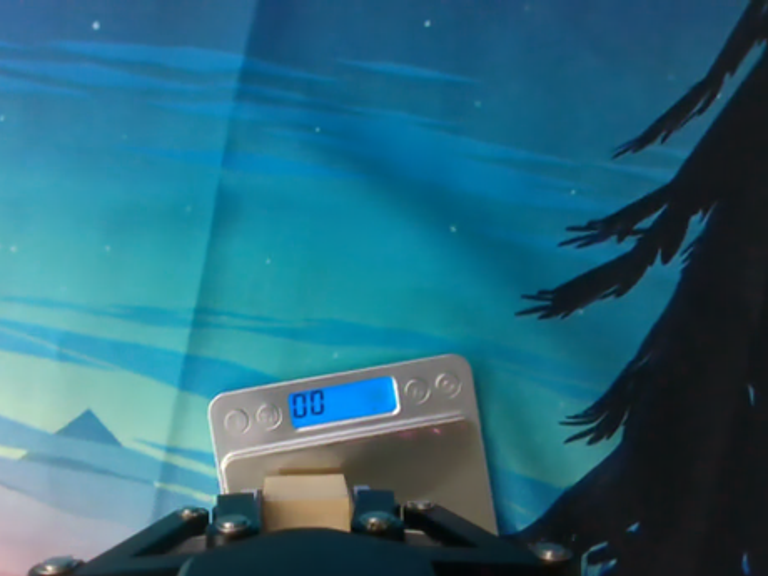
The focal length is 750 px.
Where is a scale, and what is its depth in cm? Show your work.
Location: (378, 424)
Edges: (220, 483), (481, 441)
Size in the image = sqrt((481 - 220)^2 + (483 - 441)^2) = 264 px
True size: about 10.3 cm
Depth = focal length * true size / size in the image = 750 * 10.3 / 264 = 29.3 cm
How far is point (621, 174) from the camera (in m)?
0.308
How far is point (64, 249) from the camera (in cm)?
29.6
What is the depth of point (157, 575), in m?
0.117
